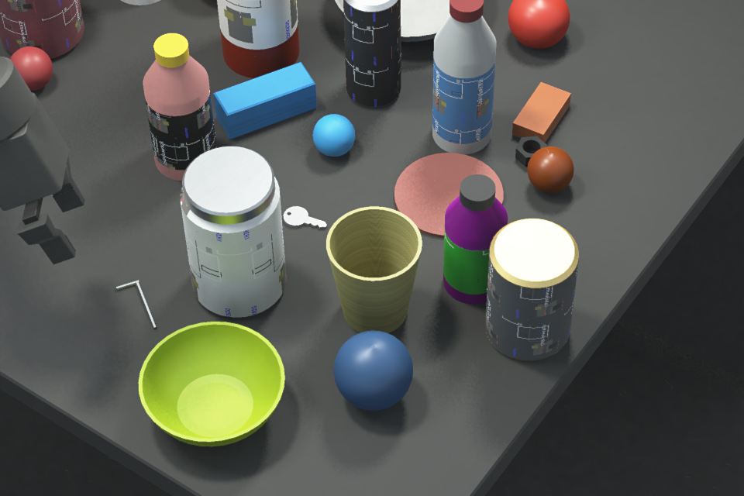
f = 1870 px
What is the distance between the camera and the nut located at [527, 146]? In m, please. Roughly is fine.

1.8

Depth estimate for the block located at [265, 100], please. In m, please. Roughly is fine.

1.8

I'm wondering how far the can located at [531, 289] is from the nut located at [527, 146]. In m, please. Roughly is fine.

0.3

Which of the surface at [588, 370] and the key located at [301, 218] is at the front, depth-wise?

key located at [301, 218]

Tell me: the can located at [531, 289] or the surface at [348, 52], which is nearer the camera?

can located at [531, 289]

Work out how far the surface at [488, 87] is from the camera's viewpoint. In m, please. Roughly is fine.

1.7

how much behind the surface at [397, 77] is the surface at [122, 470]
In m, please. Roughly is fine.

0.6

